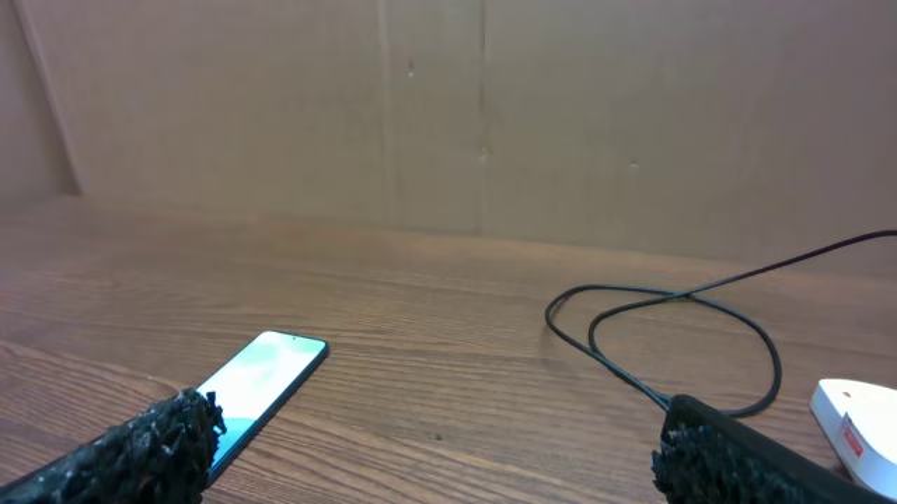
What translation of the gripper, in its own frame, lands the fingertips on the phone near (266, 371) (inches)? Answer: left by 6.0 inches, then down by 7.2 inches, then forward by 9.2 inches
